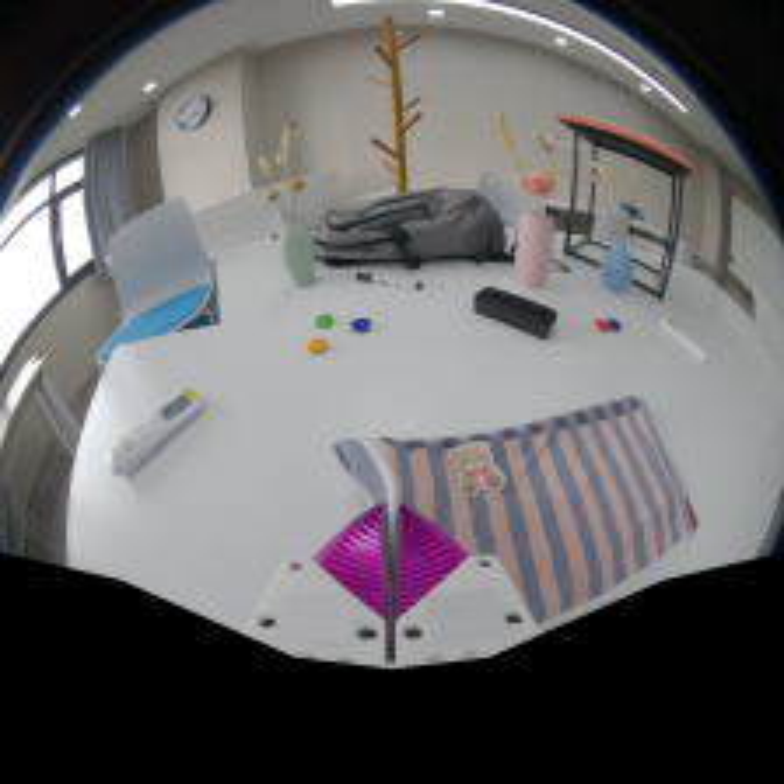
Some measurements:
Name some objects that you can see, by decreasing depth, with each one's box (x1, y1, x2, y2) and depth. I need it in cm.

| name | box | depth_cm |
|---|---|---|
| blue white chair | [592, 210, 626, 245] | 171.1 |
| blue white chair | [476, 172, 528, 228] | 134.1 |
| blue white chair | [98, 196, 214, 368] | 80.7 |
| gray backpack | [312, 186, 511, 270] | 58.8 |
| green vase | [280, 220, 315, 287] | 53.8 |
| blue vase | [602, 238, 634, 294] | 52.9 |
| pink vase | [514, 210, 553, 287] | 50.6 |
| white remote control | [105, 388, 206, 476] | 26.1 |
| striped cloth bag | [336, 399, 696, 623] | 21.2 |

